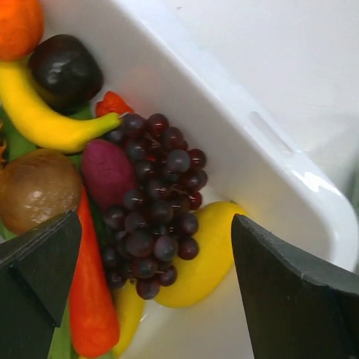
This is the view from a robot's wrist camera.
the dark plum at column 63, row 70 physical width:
2.2 inches
